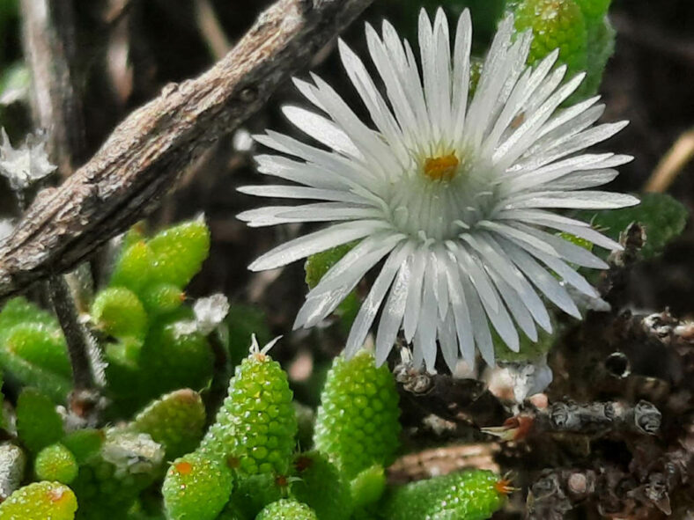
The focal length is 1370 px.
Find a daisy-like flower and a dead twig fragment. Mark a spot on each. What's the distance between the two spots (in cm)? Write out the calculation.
Daisy-like flower: pixel (443, 193), depth ~ 7.3 cm
Dead twig fragment: pixel (581, 420), depth ~ 7.4 cm
Difference in the image plane ~ 1.4 cm
Depth difference = 7.4 - 7.3 = 0.1 cm
Straight-line distance = sqrt(difference in the image plane**2 + depth difference**2) = sqrt(1.4**2 + 0.1**2) = 1.4 cm
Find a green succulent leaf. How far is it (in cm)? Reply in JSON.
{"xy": [647, 215], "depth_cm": 8.1}
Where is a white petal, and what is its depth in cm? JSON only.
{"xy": [317, 243], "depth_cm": 6.9}
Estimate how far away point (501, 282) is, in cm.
6.9
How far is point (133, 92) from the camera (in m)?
0.101
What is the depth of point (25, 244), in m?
0.071
